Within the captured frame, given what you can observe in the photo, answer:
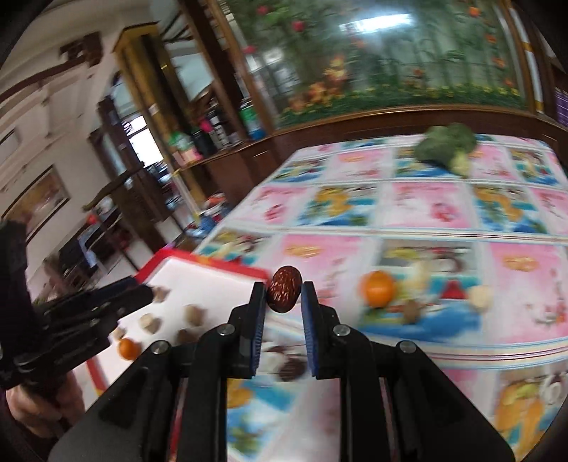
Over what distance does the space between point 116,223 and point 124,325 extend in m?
3.80

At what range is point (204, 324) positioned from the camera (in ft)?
0.77

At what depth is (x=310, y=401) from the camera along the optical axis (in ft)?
0.45

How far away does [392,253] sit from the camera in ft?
0.74

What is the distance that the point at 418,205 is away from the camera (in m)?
0.27

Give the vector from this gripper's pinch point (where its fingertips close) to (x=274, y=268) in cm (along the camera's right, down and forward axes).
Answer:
(-1.1, 0.8, 15.6)

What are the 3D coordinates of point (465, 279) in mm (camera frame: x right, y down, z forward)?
(183, 45, 157)

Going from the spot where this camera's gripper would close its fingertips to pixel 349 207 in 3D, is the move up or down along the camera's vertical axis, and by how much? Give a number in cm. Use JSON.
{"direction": "up", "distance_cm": 7.8}

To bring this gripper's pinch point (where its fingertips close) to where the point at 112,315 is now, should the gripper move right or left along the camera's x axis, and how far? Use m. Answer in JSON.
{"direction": "left", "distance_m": 0.136}

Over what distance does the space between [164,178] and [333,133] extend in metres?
3.48

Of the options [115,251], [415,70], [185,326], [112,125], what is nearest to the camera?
[185,326]

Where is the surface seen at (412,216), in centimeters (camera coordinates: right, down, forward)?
(17.7, -2.3, 25.8)

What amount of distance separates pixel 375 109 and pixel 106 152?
4.75 m

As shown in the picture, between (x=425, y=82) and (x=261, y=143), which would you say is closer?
(x=425, y=82)

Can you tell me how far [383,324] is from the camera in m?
0.17

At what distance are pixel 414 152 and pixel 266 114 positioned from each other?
1.24m

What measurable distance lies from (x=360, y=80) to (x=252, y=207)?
1.10m

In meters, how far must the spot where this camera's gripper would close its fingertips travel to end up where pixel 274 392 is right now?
0.10

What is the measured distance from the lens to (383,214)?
28.7 cm

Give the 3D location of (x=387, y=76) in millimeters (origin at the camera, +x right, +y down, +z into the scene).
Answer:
(587, -873, 870)

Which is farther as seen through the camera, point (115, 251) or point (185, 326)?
point (115, 251)

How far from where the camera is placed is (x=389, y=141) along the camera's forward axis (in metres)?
0.45

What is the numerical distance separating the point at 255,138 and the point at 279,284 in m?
1.48

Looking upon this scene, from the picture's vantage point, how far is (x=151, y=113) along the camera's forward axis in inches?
63.40

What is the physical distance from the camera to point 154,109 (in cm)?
156.4

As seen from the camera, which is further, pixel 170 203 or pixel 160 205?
pixel 170 203

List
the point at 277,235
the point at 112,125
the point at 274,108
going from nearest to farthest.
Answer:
1. the point at 277,235
2. the point at 274,108
3. the point at 112,125
